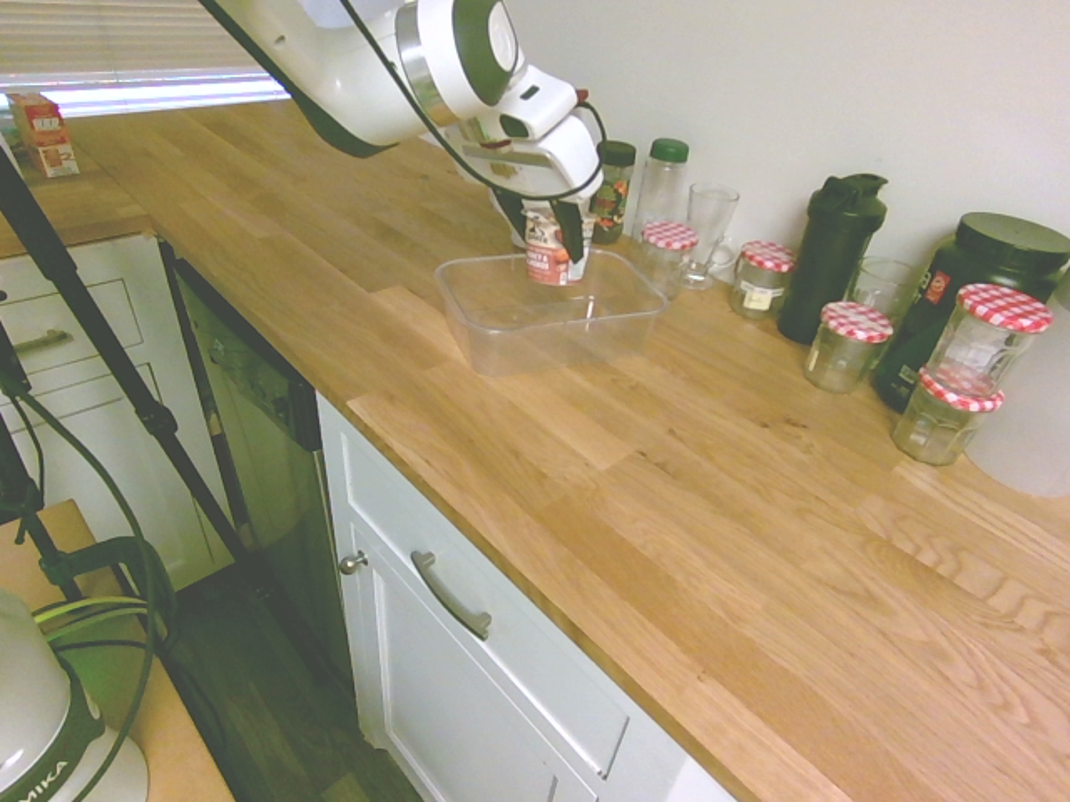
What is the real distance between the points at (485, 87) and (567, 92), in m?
0.119
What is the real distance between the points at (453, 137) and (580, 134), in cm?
16.9
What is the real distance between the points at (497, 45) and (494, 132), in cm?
11.5
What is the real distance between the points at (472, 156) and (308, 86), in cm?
24.3
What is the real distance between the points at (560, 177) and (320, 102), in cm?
23.2
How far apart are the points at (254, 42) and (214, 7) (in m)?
0.036
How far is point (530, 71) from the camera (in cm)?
62.9
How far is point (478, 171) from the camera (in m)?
0.740
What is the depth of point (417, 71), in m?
0.508
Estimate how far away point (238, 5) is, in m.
0.418
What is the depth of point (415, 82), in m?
0.513
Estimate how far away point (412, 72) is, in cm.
50.9
